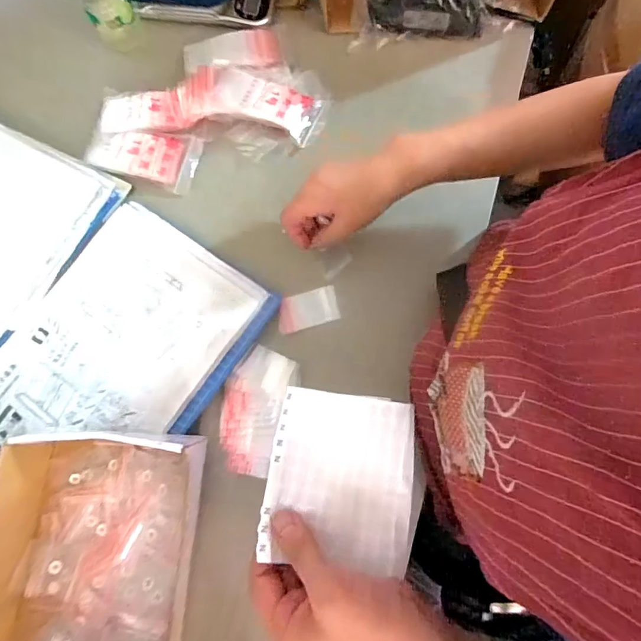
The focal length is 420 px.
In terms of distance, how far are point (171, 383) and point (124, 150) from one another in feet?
0.946

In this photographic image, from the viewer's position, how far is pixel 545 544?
21.2 centimetres

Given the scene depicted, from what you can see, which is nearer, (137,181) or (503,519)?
(503,519)

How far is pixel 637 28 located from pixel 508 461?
22.85 inches

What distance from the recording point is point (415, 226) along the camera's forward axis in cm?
49.7

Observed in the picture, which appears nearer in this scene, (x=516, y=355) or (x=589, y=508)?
(x=589, y=508)

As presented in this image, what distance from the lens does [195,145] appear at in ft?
1.705

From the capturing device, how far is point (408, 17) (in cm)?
49.5

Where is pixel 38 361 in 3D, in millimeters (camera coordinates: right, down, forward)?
(-302, 40, 494)

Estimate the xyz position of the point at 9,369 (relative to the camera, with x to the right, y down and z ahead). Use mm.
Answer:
(-333, 48, 497)

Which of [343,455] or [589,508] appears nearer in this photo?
[589,508]

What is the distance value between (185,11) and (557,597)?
0.728 metres

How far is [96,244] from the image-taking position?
1.669ft

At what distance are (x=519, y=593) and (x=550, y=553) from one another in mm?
40

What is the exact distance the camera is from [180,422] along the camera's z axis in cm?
46.0

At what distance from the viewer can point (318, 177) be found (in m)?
0.397

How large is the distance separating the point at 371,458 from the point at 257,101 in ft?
1.430

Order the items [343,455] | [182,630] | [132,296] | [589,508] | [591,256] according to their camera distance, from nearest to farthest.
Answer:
[589,508] < [591,256] < [343,455] < [182,630] < [132,296]

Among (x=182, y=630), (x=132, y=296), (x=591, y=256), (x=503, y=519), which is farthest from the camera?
(x=132, y=296)

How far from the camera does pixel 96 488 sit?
0.444 metres

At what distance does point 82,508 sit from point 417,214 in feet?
1.519

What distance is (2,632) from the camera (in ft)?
1.364

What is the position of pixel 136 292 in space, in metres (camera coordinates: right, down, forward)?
(-0.206, -0.036, 0.495)
